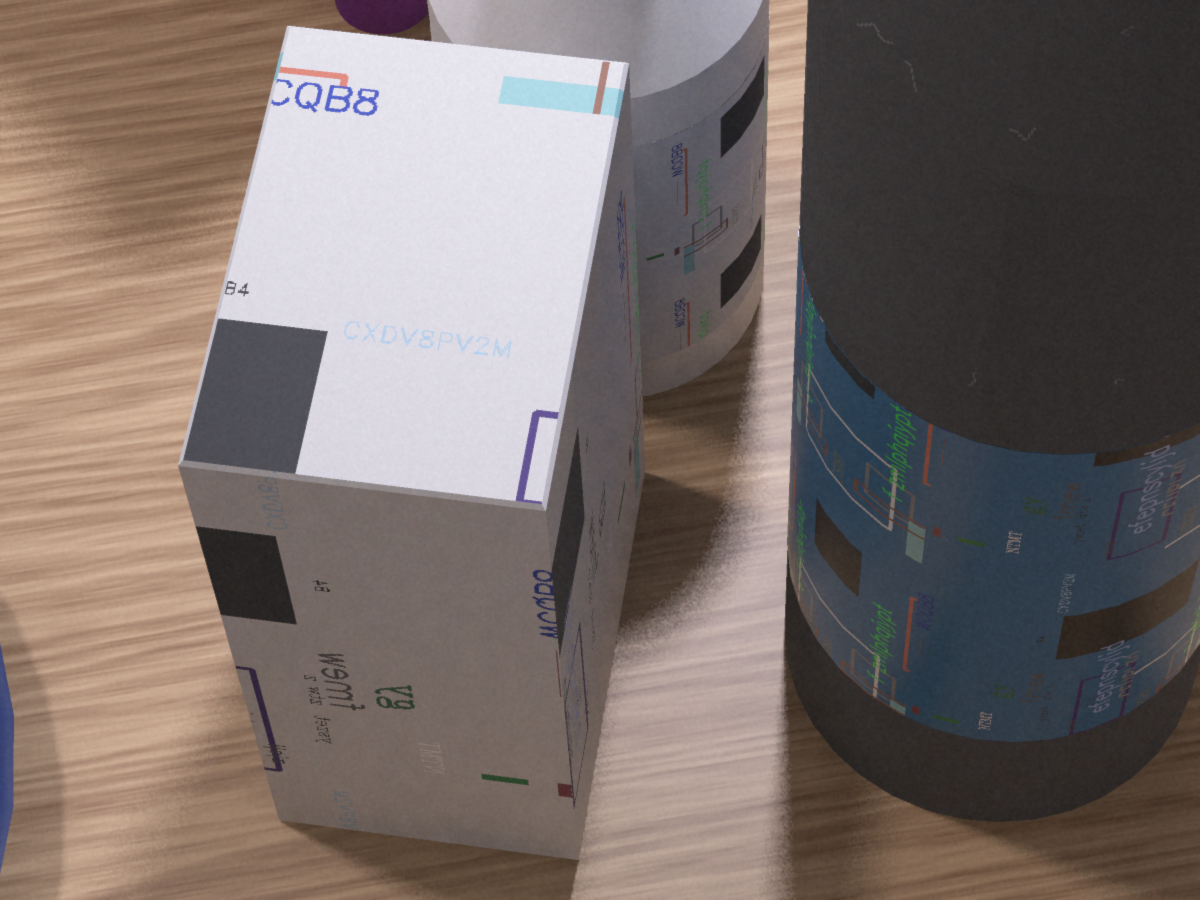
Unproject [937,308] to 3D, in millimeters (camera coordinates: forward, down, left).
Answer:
(540, -23, -54)

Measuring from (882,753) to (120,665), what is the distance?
16.5cm

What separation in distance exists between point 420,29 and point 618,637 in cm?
16.8

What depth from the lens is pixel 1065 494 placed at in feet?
1.899

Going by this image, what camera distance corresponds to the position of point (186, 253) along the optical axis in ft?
2.549

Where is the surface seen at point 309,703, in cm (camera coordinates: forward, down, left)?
(65.2, 4.9, 5.6)

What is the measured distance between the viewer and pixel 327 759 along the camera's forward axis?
2.212 feet

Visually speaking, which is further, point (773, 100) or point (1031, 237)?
point (773, 100)

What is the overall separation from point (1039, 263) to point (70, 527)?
0.964ft

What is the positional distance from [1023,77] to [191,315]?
318 mm

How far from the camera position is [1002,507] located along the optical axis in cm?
58.5

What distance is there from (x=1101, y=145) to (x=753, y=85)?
0.195 m

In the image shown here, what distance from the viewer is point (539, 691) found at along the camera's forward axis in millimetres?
631

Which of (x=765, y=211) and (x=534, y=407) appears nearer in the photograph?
(x=534, y=407)

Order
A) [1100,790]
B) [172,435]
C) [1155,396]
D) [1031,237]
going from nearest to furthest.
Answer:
[1031,237] → [1155,396] → [1100,790] → [172,435]

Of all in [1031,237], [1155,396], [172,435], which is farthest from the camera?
[172,435]

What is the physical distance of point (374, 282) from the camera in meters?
0.590

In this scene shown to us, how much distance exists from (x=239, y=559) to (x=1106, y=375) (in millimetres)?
159

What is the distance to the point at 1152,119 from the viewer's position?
1.617 ft

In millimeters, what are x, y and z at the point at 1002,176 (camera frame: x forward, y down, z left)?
(501, -40, -60)

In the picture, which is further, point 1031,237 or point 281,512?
point 281,512

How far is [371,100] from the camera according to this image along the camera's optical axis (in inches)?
23.99

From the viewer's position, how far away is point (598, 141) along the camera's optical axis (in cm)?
60.3
